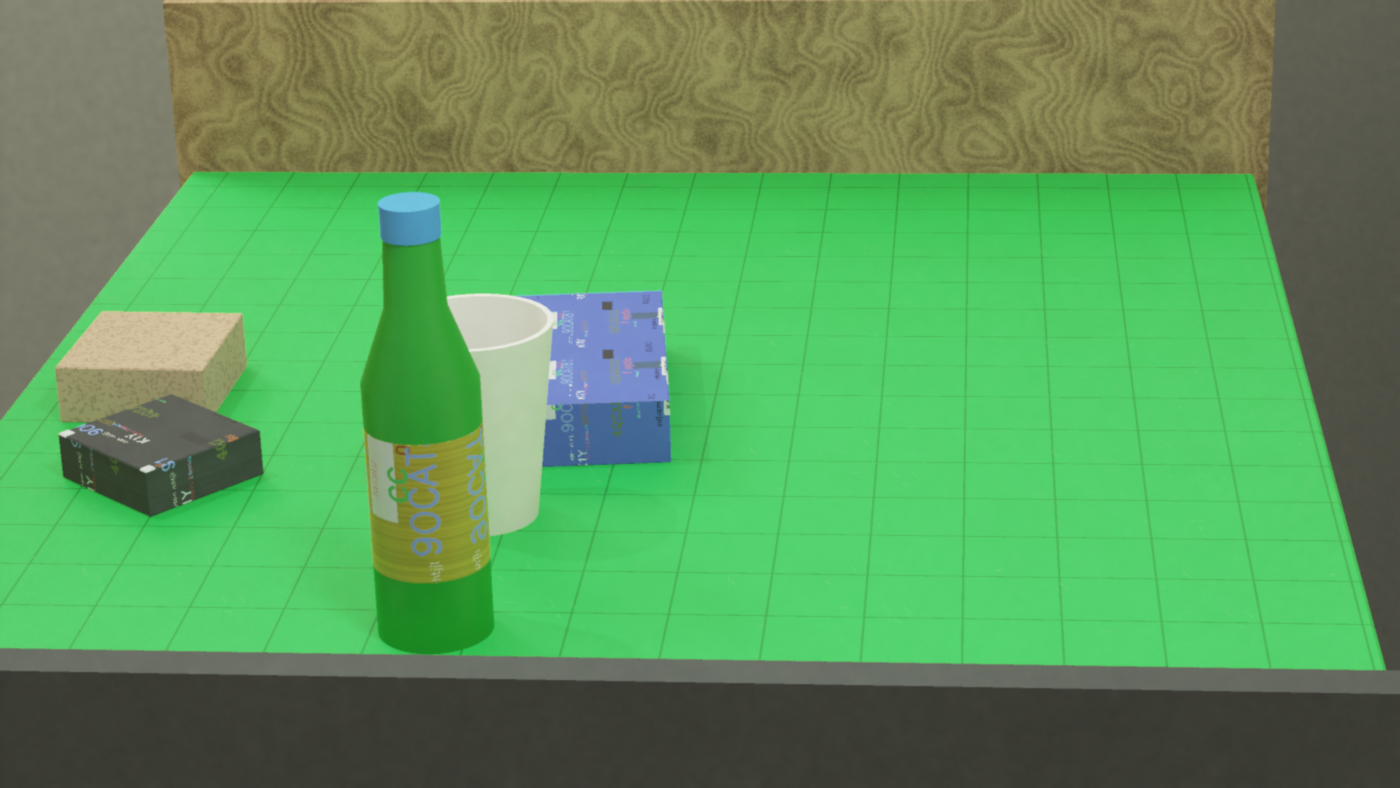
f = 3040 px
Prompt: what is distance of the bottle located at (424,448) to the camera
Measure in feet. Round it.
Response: 5 ft.

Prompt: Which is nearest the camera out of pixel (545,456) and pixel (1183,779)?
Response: Pixel (1183,779).

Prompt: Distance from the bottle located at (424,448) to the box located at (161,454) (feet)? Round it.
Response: 1 ft.

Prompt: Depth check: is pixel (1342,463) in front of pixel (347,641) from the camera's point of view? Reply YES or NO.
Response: NO.

